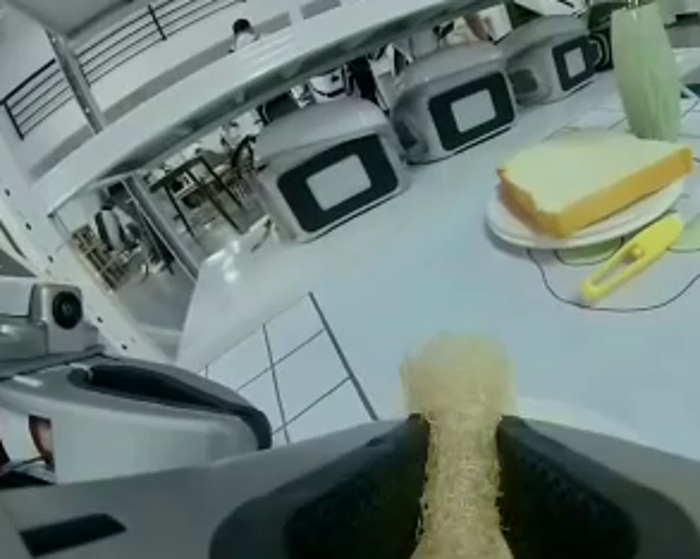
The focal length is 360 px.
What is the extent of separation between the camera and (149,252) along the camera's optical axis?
3.696 meters

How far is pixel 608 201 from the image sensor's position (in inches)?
6.63

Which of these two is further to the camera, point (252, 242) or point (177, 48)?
point (177, 48)

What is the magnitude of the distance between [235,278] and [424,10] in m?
0.694

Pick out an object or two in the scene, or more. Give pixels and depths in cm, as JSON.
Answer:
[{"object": "sponge", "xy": [464, 378], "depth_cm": 10.4}]

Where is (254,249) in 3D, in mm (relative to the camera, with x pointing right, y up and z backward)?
(-252, 76, -978)

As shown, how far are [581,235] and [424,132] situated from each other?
2.425 feet

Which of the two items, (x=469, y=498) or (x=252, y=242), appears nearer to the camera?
(x=469, y=498)

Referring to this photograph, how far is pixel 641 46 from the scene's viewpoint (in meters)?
0.184

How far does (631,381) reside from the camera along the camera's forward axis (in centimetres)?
11.9

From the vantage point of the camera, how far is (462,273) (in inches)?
9.73

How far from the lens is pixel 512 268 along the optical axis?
220mm

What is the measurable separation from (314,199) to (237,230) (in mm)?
2776

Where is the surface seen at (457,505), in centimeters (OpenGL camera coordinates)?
(2.8, -6.9, -9.7)

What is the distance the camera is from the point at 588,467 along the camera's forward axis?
0.062 m

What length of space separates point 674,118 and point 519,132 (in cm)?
63.4

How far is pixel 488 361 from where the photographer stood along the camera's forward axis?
0.104 m

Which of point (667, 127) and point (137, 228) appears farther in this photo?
point (137, 228)
